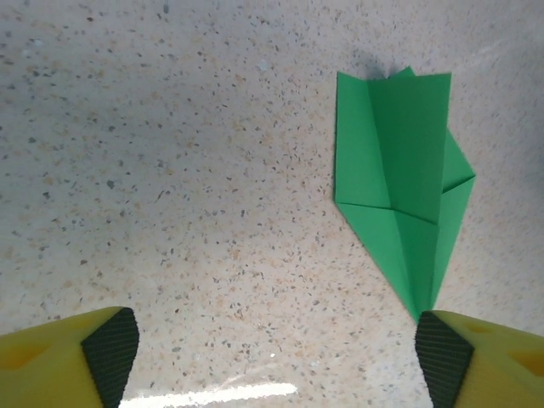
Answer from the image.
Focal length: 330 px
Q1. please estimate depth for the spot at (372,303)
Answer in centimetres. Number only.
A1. 23.8

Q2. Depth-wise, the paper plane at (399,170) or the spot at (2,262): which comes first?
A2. spot at (2,262)

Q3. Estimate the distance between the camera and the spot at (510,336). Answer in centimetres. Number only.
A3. 7.2

